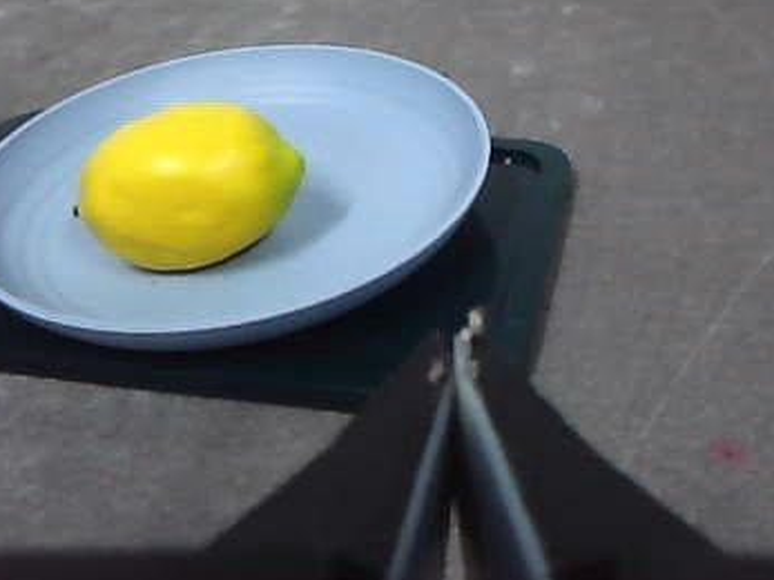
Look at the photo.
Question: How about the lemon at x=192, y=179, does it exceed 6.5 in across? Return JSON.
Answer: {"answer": false}

